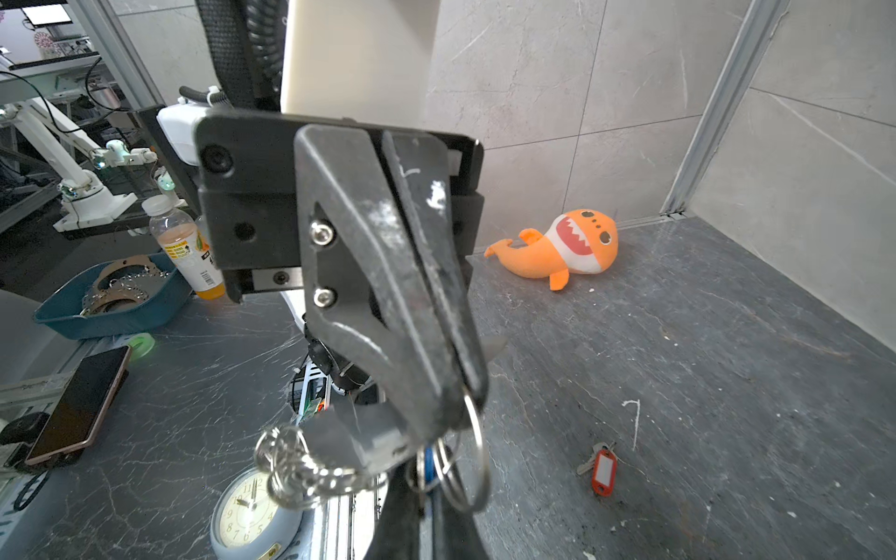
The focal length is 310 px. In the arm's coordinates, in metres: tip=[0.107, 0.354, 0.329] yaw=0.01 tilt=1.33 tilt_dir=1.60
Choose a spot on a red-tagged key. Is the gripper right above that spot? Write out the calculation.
Red-tagged key: at (603, 470)
Going straight down, the gripper lands at: (424, 460)
Error right in the image ≈ 0.188 m
Error up in the image ≈ 0.102 m, ignoring height (the point only appears below the landing spot because of the viewpoint)
Image right, in the arm's axes = (cos(yaw), sin(yaw)) = (cos(0.01), sin(0.01)) = (1.000, 0.010)
Image up, in the arm's axes = (-sin(yaw), cos(yaw)) = (-0.010, 1.000)
Move = error right * image right + error up * image up = 0.188 * (1.000, 0.010) + 0.102 * (-0.010, 1.000) = (0.187, 0.104) m
Target = tip + move = (0.107, 0.354) + (0.187, 0.104) = (0.294, 0.458) m
Distance to move = sqrt(0.187^2 + 0.104^2) = 0.214 m
Lined up (within 0.02 m)? 0.214 >= 0.02, so no
